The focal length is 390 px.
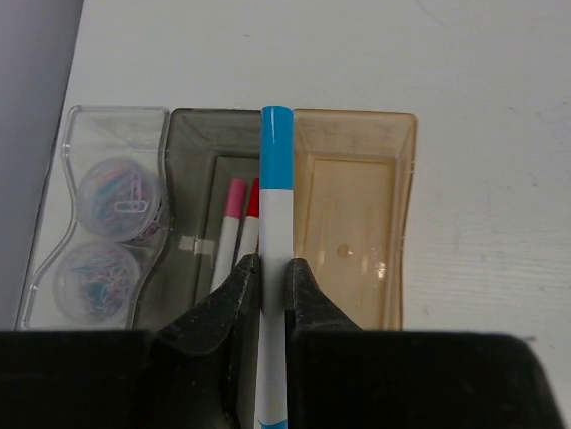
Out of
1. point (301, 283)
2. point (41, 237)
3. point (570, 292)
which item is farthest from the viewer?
point (41, 237)

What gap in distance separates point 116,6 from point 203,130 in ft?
0.642

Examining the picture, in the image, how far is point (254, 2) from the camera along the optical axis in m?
0.356

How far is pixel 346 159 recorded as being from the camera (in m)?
0.306

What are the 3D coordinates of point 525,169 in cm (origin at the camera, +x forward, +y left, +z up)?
(28.2, -17.5, 3.2)

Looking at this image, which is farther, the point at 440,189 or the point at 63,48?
the point at 63,48

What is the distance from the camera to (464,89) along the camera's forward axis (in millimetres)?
303

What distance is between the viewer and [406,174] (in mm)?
292

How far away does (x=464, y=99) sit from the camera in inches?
11.86

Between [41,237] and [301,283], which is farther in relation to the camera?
[41,237]

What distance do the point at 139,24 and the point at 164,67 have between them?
5.7 centimetres

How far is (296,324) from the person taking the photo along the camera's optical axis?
0.274 ft

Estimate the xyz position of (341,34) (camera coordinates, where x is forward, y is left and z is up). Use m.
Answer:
(0.333, -0.047, 0.152)

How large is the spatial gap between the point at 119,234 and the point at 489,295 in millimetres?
260

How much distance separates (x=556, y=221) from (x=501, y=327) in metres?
0.084

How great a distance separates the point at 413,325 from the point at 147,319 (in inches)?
7.09

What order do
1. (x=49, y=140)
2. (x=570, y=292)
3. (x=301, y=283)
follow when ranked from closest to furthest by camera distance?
(x=301, y=283), (x=570, y=292), (x=49, y=140)

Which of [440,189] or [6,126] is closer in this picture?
[440,189]

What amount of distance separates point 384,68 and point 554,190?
0.157m

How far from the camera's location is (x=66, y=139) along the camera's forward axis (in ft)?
0.941

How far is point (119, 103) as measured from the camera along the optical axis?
1.176 ft

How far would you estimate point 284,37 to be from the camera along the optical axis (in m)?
0.342

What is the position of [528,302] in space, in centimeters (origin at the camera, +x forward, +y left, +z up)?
(26.3, -16.6, -6.0)
